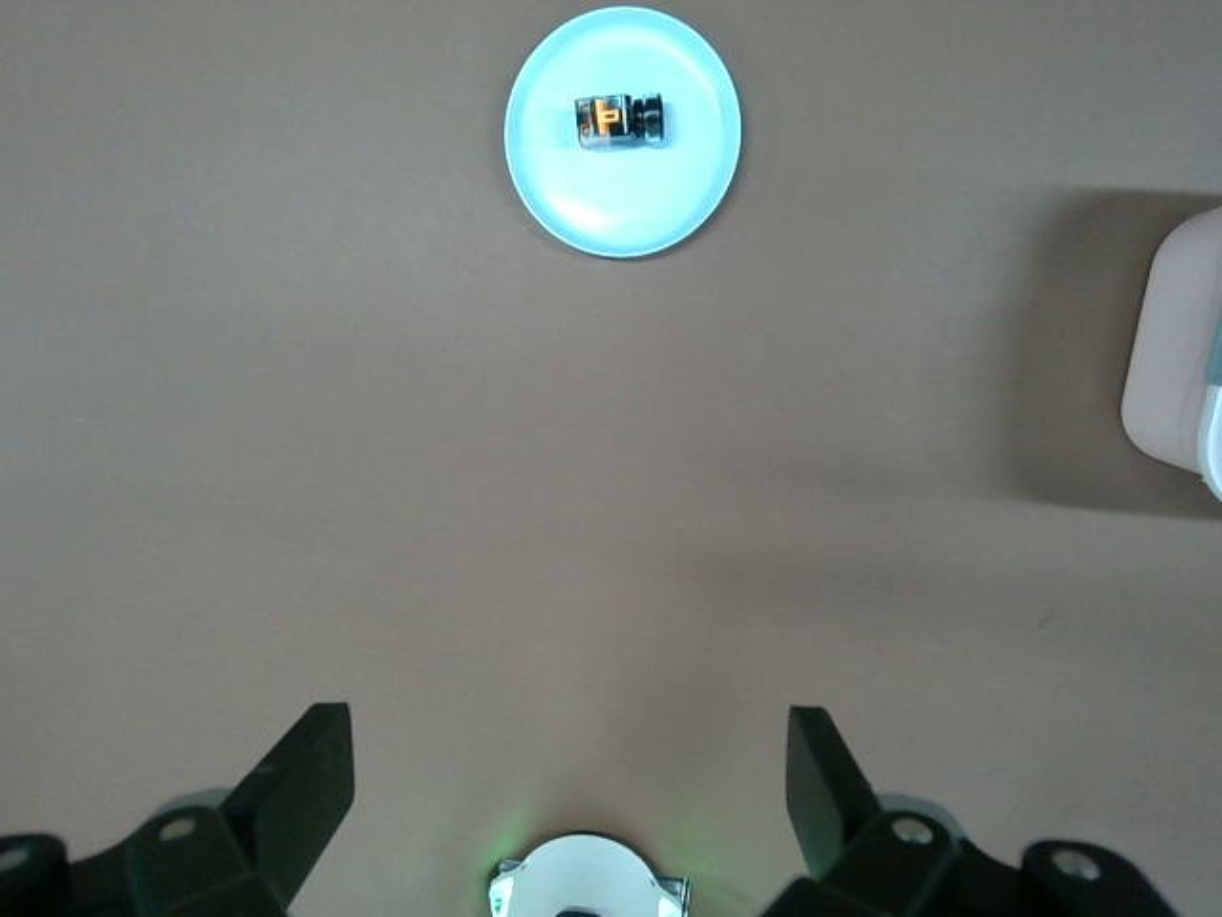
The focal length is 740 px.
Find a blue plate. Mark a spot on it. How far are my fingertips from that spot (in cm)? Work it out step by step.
Where the fingertips would meet: pixel (570, 746), depth ≈ 16.4 cm
Blue plate: pixel (625, 201), depth ≈ 59.7 cm
Ahead = object depth - fingertip depth = 59.7 - 16.4 = 43.3 cm
Right of the fingertips ≈ 1.7 cm
Down from the fingertips ≈ -27.7 cm
Straight-line distance = √(ahead² + right² + down²) = √(43.3² + 1.7² + (-27.7)²) = 51.4 cm
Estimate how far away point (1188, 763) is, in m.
0.67
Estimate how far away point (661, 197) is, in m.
0.59
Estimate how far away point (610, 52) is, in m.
0.57
